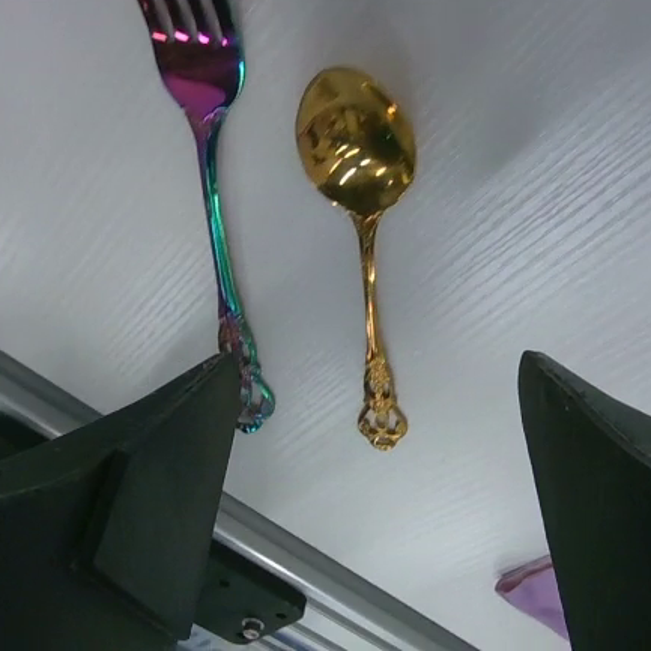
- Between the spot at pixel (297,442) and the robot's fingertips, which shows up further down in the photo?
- The spot at pixel (297,442)
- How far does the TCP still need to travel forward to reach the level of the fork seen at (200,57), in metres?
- 0.079 m
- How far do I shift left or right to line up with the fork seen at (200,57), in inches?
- Left by 2.0 in
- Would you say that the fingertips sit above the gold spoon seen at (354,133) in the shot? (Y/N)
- N
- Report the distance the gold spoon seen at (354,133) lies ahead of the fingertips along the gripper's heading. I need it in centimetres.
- 5.5 cm
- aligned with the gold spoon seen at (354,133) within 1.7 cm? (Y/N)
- N
